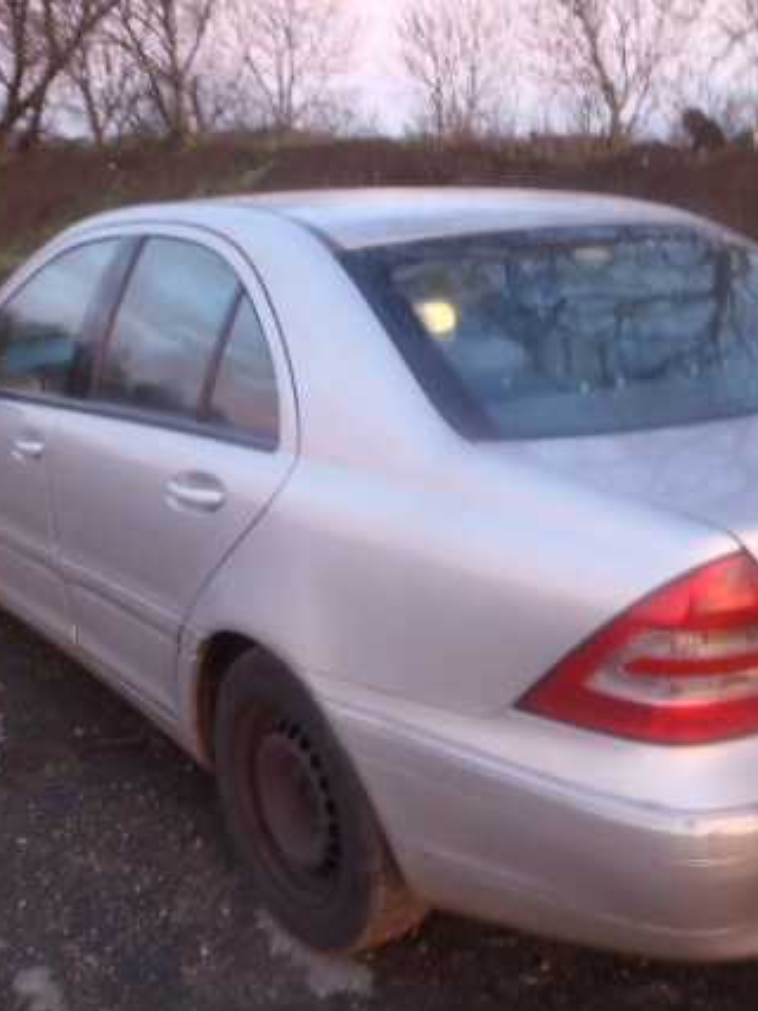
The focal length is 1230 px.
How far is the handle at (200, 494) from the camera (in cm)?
230.2
